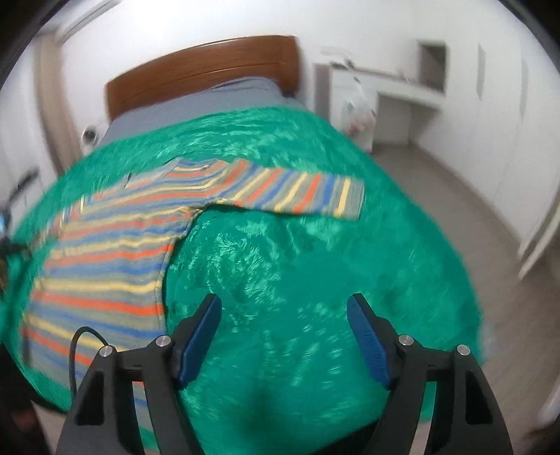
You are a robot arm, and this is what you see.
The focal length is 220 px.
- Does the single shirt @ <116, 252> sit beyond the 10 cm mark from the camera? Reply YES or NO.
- YES
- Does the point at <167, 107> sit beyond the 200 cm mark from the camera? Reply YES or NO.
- NO
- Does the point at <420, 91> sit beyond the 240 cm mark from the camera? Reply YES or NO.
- NO
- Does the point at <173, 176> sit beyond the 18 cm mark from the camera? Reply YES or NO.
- YES
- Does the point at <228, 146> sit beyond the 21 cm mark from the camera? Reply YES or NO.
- YES
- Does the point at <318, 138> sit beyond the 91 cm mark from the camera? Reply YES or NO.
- NO
